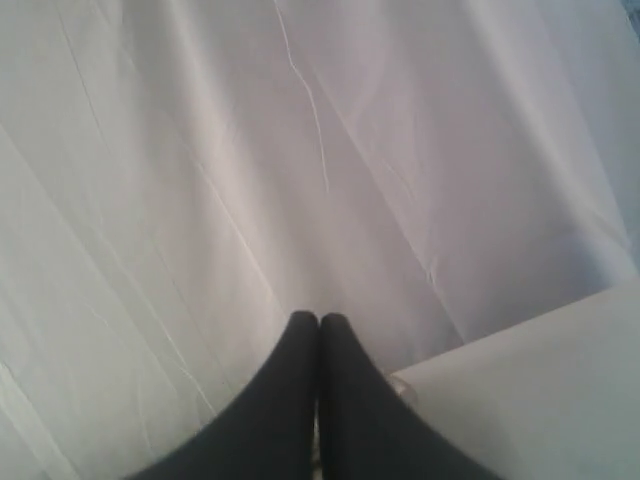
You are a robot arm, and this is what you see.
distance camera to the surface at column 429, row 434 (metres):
0.07
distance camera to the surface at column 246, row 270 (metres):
0.77
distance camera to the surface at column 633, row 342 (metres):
0.56
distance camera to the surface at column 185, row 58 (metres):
0.70
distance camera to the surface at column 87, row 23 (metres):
0.70
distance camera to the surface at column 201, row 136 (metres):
0.72
